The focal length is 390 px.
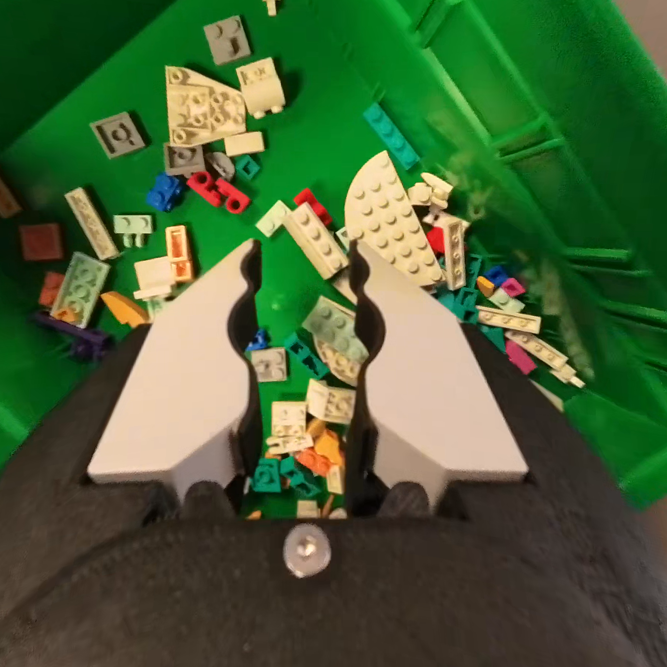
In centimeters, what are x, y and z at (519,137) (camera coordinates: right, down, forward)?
(5.5, -5.9, 11.2)

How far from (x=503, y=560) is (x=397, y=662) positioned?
0.018m

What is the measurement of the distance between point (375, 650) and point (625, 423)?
0.185 metres

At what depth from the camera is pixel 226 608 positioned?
4.9cm

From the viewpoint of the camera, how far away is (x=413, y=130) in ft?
0.515

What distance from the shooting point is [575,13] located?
76mm

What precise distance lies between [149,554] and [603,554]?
0.061 metres

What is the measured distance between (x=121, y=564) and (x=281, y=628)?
0.021m

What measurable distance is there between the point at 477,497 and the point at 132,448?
0.056m

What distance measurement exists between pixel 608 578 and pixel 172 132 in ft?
0.597

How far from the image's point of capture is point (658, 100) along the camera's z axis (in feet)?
0.262

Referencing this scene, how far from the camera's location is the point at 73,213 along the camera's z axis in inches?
6.48

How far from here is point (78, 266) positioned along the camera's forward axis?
168 millimetres

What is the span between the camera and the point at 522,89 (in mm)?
100

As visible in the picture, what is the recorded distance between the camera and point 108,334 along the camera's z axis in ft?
0.582

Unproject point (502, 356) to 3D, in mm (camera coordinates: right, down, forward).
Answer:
(37, 4, 89)

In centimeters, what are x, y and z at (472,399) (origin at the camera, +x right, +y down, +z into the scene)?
(2.6, 1.2, 8.0)

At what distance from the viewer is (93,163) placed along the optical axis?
0.160 meters
